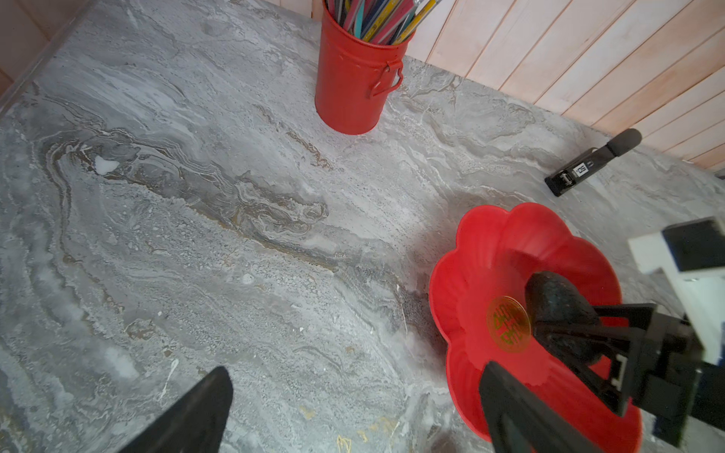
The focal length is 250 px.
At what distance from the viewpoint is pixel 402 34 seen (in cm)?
24.2

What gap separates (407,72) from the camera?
39.9 centimetres

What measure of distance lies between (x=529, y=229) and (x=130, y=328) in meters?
0.426

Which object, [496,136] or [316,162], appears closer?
[316,162]

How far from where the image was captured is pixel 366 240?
294 mm

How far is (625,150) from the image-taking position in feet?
1.225

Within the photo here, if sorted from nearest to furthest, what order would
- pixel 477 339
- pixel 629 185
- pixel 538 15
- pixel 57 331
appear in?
pixel 57 331, pixel 477 339, pixel 538 15, pixel 629 185

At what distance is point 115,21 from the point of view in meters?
0.311

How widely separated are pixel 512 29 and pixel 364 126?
0.284 m

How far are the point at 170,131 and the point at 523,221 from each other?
41.9 centimetres

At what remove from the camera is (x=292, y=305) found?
0.836 feet

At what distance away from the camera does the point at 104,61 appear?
0.957ft

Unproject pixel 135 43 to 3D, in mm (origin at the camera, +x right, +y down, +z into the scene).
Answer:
(-267, -215, 308)

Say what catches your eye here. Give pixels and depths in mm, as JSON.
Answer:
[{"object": "dark avocado", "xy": [557, 302], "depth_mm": 267}, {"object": "gold emblem", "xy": [508, 325], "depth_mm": 300}]

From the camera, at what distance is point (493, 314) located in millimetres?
300

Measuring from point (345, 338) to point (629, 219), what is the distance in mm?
497

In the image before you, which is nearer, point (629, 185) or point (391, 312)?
point (391, 312)

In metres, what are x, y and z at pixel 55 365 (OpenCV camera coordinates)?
(-0.239, 0.098, 0.202)
